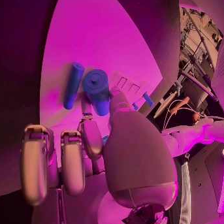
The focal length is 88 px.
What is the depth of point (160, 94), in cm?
47.2
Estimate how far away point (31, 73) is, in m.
0.067
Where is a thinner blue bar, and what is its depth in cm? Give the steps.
Pixel: (73, 85)
Endpoints: (65, 108), (79, 63)
Size in the image = √((79 − 65)² + (108 − 63)²) = 47 px
Physical size ≈ 5.0 cm
Distance from the camera = focal length × physical size ÷ size in the image = 88 × 5.0 ÷ 47 = 9.4 cm
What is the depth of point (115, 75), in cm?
14.2
